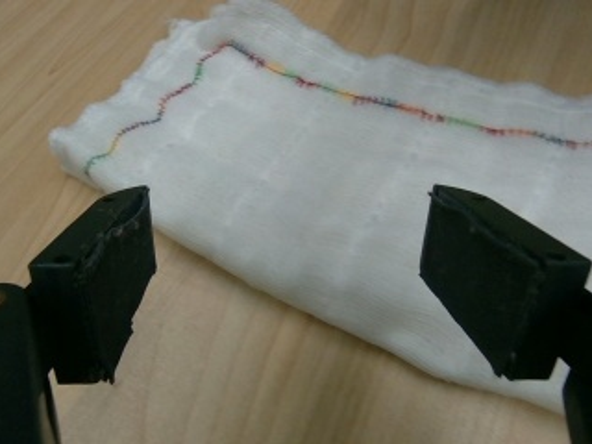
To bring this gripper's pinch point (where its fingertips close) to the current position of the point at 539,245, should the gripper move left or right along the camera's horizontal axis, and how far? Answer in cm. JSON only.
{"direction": "right", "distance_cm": 3.9}

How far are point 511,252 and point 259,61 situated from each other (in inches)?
7.34

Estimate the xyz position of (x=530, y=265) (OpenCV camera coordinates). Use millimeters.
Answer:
(36, 7, 65)

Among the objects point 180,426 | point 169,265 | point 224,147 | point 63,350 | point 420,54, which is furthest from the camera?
point 420,54

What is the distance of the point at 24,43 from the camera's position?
0.253 metres

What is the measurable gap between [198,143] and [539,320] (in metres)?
0.164

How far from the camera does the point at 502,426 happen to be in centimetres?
13.4

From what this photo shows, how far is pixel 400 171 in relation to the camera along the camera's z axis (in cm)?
18.2

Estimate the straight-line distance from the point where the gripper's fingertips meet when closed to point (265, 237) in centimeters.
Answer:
5.6

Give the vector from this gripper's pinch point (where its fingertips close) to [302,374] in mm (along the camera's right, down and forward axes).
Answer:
(2, 47, 31)

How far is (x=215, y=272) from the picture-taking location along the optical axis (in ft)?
0.544

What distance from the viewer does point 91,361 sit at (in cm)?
7.1

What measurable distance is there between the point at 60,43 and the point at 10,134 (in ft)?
0.250

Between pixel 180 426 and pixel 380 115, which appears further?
pixel 380 115

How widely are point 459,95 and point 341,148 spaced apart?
0.064 m

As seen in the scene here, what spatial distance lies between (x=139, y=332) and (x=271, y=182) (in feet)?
0.280

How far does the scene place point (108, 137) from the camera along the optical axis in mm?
188

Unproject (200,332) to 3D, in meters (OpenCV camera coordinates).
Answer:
(-0.037, 0.043, 0.154)

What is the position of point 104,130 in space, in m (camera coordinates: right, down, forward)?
(-0.094, -0.045, 0.190)

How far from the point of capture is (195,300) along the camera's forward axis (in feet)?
0.527

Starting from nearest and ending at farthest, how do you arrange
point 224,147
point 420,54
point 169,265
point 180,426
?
point 180,426 < point 169,265 < point 224,147 < point 420,54

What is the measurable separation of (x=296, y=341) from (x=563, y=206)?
11.9cm

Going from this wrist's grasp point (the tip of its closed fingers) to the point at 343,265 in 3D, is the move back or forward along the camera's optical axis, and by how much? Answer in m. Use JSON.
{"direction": "forward", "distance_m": 0.048}

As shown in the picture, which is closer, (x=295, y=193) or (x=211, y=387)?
(x=211, y=387)

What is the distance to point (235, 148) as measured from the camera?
0.195 metres

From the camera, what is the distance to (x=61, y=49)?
0.809 ft
